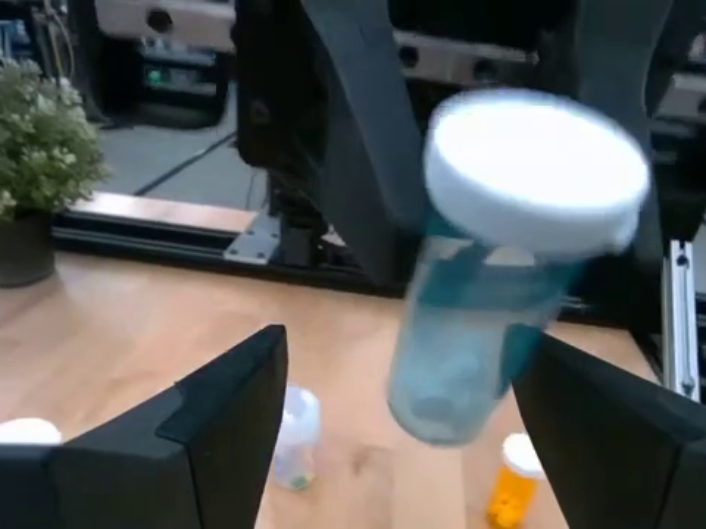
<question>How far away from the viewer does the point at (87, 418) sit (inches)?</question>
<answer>The depth is 13.5in.</answer>
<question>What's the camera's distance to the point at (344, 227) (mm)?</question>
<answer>I'd estimate 79mm.</answer>
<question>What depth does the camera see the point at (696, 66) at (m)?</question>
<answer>The depth is 0.127m.</answer>
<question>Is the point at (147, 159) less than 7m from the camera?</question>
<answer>Yes.</answer>
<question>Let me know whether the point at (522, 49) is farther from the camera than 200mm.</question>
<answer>No.</answer>
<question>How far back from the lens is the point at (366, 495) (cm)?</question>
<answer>Depth: 30.6cm.</answer>
